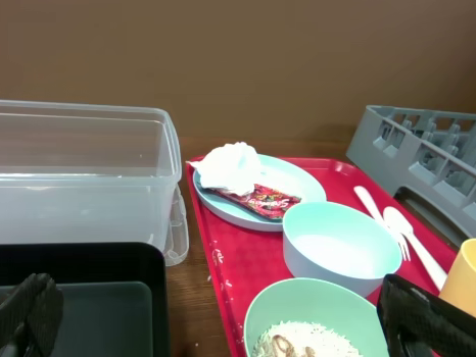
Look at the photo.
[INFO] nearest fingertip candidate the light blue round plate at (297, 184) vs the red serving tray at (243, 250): red serving tray
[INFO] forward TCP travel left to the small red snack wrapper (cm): 29
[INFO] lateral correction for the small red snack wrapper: right
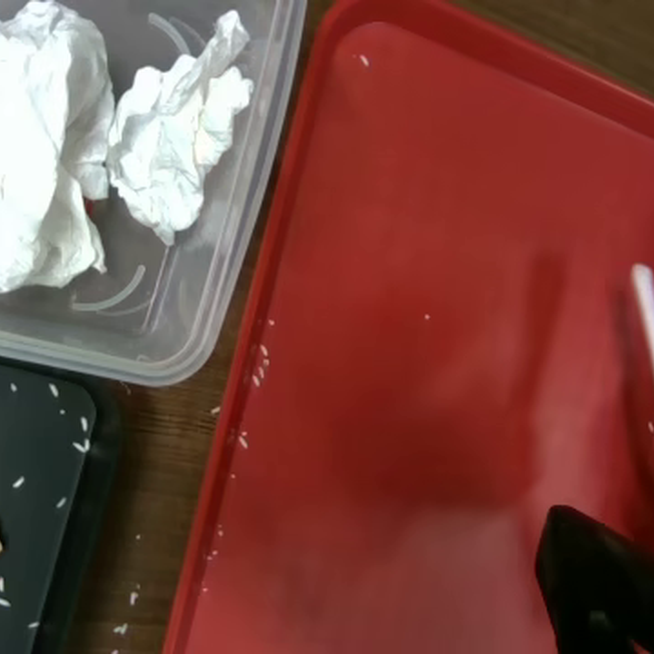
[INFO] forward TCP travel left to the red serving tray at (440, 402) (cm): 21
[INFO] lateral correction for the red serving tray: right
